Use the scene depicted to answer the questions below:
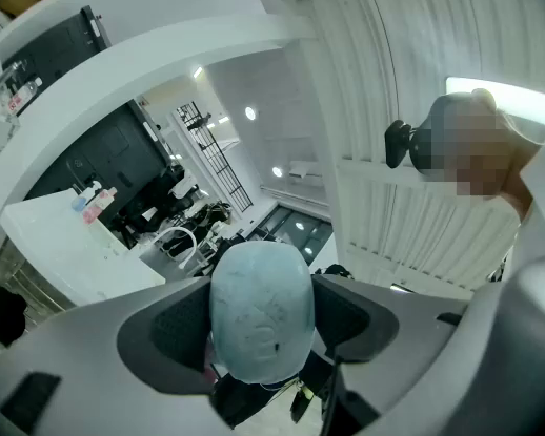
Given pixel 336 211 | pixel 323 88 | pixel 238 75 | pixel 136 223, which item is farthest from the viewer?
pixel 238 75

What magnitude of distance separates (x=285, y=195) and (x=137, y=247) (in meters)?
6.842

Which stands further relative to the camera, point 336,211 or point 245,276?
point 336,211

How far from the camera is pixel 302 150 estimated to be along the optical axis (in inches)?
213.82

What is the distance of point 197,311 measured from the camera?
0.239 feet

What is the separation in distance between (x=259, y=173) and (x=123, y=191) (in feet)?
24.734

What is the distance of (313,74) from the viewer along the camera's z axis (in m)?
1.064

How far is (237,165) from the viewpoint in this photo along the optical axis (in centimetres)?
698.0

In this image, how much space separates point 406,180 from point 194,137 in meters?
6.672

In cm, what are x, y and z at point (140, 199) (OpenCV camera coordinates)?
(-137.4, -16.3, 134.4)

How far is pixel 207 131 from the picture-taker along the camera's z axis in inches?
219.87

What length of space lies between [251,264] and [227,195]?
24.336 ft

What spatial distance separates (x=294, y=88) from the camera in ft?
12.459

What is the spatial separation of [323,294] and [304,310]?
1.3cm

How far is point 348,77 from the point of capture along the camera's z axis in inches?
41.70

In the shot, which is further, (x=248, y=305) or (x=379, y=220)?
(x=379, y=220)

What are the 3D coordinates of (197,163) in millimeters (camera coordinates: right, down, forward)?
(-3031, -2155, 5705)

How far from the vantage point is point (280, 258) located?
90 mm

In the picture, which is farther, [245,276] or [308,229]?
[308,229]

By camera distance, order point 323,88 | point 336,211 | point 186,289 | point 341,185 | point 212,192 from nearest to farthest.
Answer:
point 186,289 < point 323,88 < point 341,185 < point 336,211 < point 212,192

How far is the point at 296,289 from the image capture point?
83mm

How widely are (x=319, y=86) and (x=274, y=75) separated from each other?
4.161 m

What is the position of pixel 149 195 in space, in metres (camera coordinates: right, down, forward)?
(-1.276, -0.201, 1.381)
